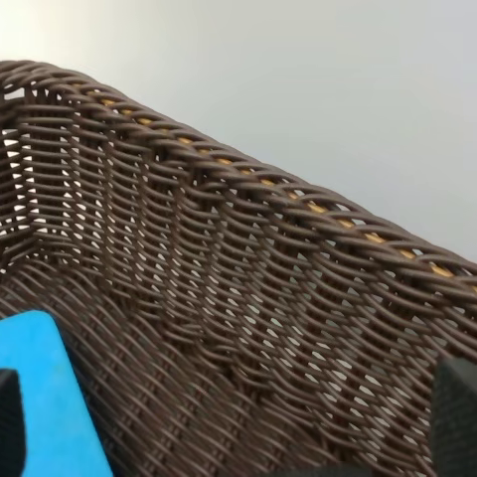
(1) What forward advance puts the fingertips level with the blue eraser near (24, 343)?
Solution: 11.5 centimetres
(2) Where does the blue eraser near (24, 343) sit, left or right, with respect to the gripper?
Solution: left
